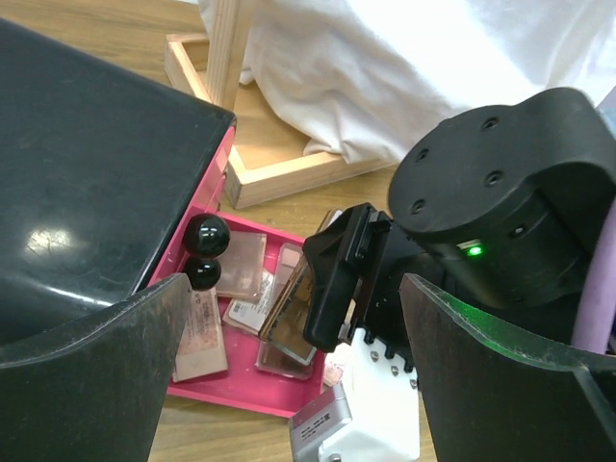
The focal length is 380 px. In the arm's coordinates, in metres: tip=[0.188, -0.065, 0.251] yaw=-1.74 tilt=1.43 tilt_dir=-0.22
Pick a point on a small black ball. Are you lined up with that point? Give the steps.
Small black ball: pixel (208, 233)
Where the gripper would land if lowered straight down: (224, 383)
Gap right in the picture ≈ -0.035 m
Gap up in the picture ≈ 0.062 m
Picture right, in the arm's axes = (cos(yaw), sin(yaw)) = (cos(-1.74), sin(-1.74)) = (-0.168, -0.986)
Picture up, in the arm's axes = (-sin(yaw), cos(yaw)) = (0.986, -0.168)
Move = gap right × picture right + gap up × picture up = -0.035 × (-0.168, -0.986) + 0.062 × (0.986, -0.168) = (0.067, 0.024) m
New position = tip + move = (0.188, -0.065) + (0.067, 0.024) = (0.255, -0.041) m
Distance to move = √(0.067² + 0.024²) = 0.071 m
Lined up (within 0.02 m)? 0.071 ≥ 0.02, so no
